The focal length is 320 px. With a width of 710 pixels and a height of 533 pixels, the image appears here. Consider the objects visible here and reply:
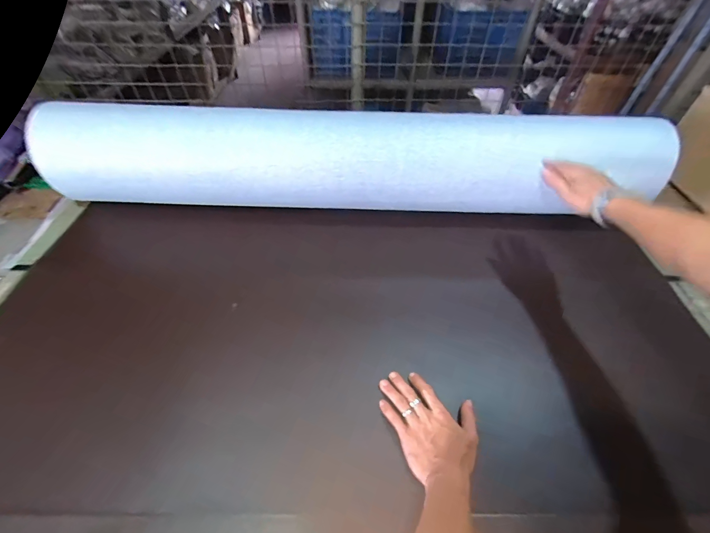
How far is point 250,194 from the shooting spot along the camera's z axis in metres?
0.759

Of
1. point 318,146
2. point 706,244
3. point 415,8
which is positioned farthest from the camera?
point 415,8

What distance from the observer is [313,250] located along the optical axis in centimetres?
71.1

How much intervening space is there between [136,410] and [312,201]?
21.15 inches

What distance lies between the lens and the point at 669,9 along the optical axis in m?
1.792

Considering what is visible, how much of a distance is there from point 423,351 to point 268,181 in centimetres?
50.6

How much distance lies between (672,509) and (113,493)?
793mm

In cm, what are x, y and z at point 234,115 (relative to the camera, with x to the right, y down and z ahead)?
(-26.8, -33.4, 71.4)

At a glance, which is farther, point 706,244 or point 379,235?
point 379,235

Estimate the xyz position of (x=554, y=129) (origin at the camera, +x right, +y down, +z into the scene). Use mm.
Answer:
(456, -314, 735)

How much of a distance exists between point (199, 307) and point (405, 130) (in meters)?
0.579

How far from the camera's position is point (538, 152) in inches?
28.87

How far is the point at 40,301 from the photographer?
2.059 feet

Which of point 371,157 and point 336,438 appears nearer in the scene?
point 336,438

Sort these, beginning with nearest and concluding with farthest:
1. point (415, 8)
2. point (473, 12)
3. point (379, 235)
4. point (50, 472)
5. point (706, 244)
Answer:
point (706, 244)
point (50, 472)
point (379, 235)
point (415, 8)
point (473, 12)

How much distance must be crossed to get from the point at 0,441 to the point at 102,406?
120mm

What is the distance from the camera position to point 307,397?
65.7 centimetres

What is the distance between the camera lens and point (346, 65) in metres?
1.038

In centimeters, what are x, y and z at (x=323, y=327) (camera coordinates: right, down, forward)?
(-6.8, 13.3, 70.1)

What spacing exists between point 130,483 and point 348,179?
643mm

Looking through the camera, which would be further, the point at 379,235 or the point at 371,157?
the point at 379,235

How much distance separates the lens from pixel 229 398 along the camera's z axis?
0.617m

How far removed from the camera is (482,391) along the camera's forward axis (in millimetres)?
630
